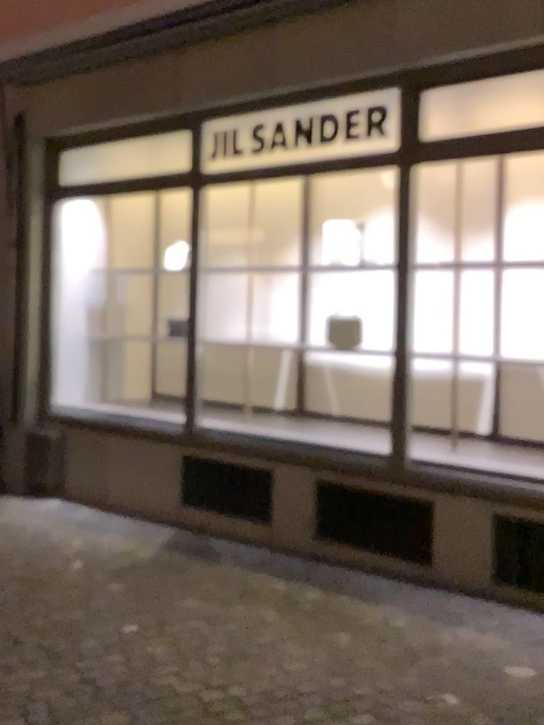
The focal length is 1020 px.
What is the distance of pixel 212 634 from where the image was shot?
4037mm

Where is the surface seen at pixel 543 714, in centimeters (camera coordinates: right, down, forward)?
(85, 110, 329)

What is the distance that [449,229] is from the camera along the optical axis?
494 cm

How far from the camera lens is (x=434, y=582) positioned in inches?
188

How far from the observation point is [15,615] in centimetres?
427

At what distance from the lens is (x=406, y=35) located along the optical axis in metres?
4.74

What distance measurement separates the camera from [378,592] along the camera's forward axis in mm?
4612

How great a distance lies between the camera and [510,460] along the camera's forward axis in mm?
4968

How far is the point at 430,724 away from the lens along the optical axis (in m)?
3.22

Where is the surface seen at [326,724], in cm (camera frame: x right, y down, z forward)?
(17, 111, 323)

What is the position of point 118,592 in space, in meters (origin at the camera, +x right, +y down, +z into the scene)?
(-0.68, 1.02, 4.59)

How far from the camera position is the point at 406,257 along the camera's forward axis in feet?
16.3
